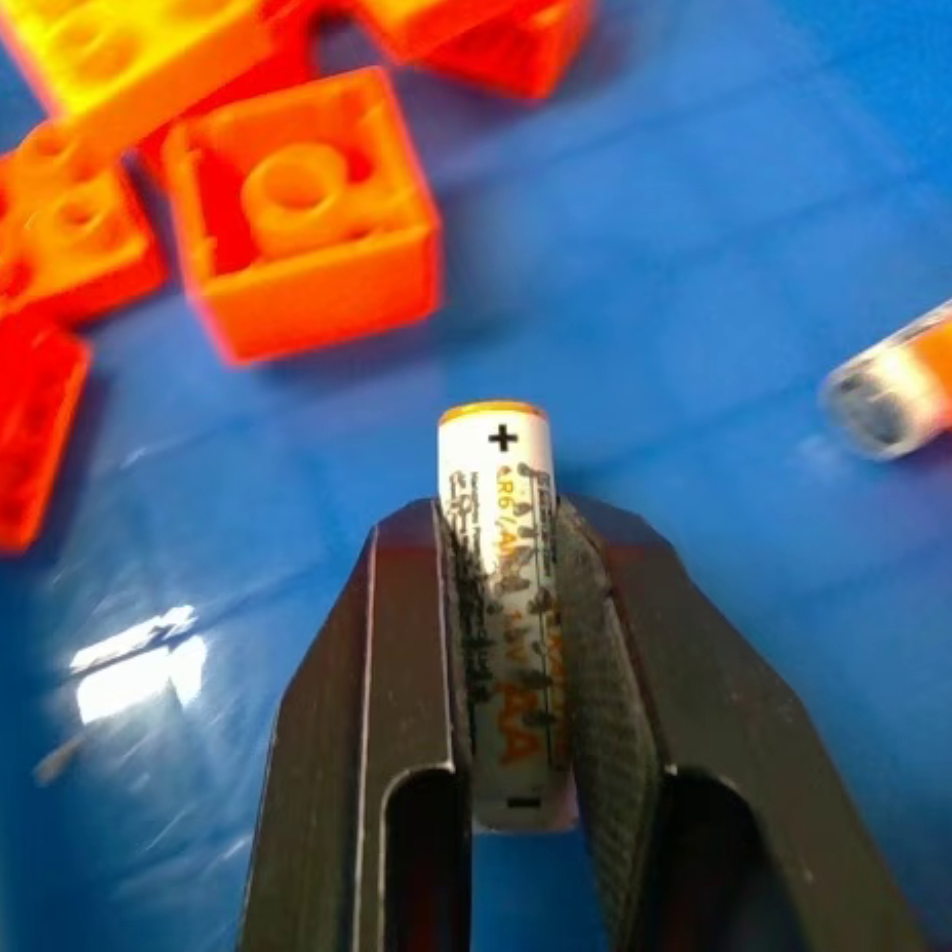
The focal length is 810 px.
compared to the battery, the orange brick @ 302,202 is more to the left in this shot.
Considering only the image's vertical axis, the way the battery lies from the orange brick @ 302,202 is down.
